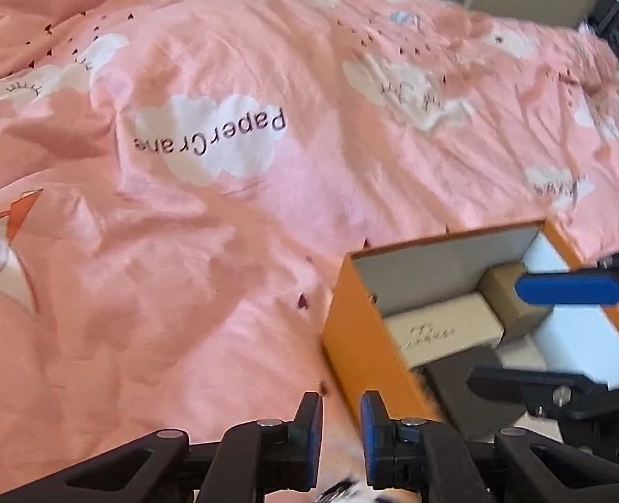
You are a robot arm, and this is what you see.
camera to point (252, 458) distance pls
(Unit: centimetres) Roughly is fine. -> 8 centimetres
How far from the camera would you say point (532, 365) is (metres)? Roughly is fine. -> 0.41 metres
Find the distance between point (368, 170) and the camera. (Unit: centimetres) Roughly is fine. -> 50 centimetres
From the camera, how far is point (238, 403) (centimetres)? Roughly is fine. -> 32 centimetres
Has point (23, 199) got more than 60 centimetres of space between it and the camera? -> no
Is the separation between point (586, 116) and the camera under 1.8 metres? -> yes
